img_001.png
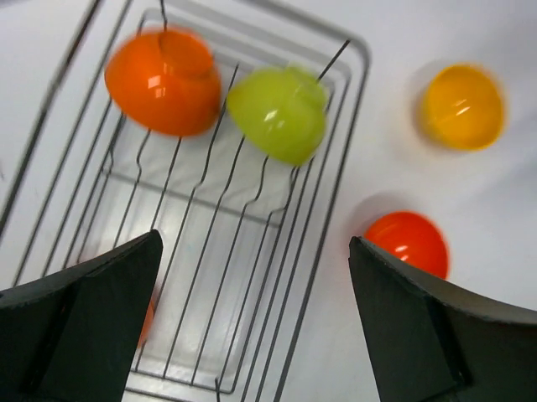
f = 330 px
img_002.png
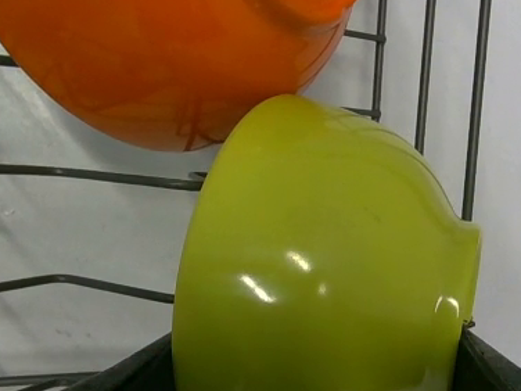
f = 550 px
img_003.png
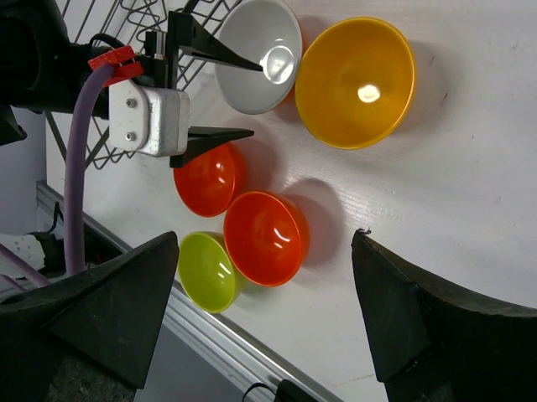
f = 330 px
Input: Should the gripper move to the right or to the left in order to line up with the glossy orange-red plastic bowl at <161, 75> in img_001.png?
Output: left
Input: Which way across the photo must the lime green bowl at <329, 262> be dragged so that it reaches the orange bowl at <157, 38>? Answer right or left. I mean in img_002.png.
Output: left
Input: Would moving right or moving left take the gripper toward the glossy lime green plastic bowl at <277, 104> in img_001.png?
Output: right
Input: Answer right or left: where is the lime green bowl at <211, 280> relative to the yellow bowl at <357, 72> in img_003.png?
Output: left
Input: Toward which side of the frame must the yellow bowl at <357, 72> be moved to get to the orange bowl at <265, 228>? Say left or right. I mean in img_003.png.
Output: left
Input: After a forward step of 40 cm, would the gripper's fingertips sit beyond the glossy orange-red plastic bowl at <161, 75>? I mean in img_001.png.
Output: yes
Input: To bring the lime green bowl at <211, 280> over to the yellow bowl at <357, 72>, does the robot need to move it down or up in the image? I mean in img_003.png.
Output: up
